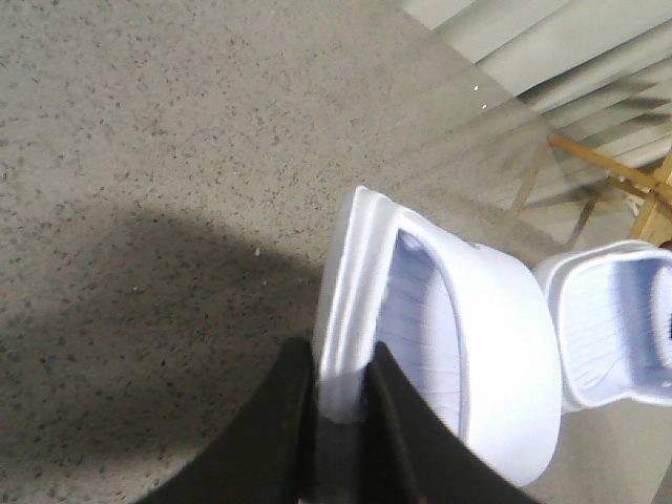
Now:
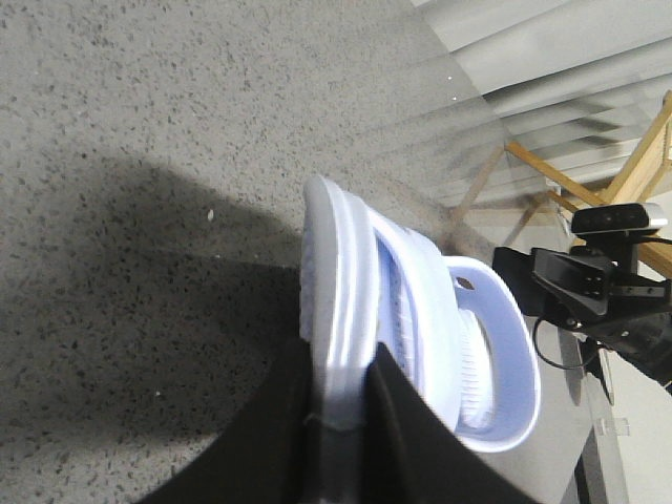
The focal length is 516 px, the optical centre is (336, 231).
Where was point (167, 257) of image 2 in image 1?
[226, 289]
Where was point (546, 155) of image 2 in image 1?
[598, 143]
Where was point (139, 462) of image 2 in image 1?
hidden
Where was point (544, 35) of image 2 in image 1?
[565, 31]
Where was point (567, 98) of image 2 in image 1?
[606, 83]
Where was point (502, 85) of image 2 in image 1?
[536, 82]
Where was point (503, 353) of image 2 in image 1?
hidden
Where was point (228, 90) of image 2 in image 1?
[261, 147]
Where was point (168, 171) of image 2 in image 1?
[219, 222]
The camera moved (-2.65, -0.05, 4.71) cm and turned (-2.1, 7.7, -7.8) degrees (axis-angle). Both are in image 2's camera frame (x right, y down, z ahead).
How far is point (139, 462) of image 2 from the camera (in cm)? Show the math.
In image 1: hidden, so can't triangulate
Depth by eye ≈ 18.5 cm
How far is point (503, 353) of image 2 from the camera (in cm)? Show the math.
In image 1: hidden, so can't triangulate
Depth by eye ≈ 26.1 cm
